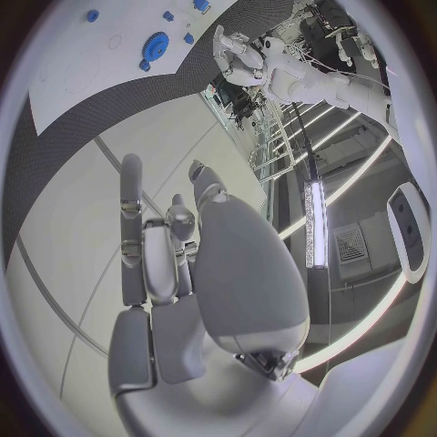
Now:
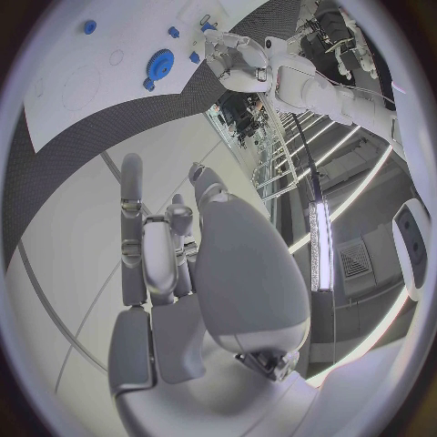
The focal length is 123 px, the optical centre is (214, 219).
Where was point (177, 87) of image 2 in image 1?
[172, 68]
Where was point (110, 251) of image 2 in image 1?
[109, 236]
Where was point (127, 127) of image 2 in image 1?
[123, 107]
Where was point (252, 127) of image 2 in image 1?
[250, 108]
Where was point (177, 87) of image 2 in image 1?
[171, 68]
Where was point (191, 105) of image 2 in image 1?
[186, 85]
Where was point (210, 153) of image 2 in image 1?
[207, 134]
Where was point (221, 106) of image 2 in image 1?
[217, 87]
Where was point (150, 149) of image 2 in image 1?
[146, 132]
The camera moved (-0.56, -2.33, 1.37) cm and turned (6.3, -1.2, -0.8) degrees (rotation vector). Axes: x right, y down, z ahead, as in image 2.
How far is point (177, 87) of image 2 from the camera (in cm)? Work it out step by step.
In image 1: (171, 68)
Lens distortion: too large to triangulate
Depth ≈ 28.3 cm
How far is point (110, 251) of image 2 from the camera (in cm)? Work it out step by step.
In image 1: (109, 236)
Lens distortion: too large to triangulate
Depth ≈ 87.3 cm
